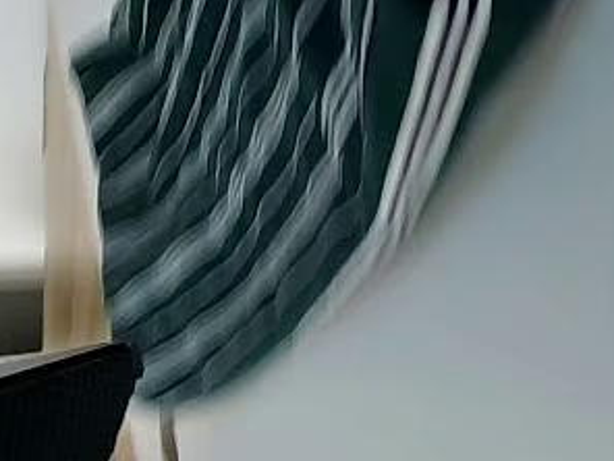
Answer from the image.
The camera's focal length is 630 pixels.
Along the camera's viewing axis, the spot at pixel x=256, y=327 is 25.3 cm out.
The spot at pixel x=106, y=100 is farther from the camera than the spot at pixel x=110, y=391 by 30.3 cm.
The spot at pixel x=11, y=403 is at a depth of 7.5 cm.
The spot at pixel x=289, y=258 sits 22.3 cm from the camera.
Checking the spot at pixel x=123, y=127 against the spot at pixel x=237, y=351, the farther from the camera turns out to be the spot at pixel x=123, y=127.
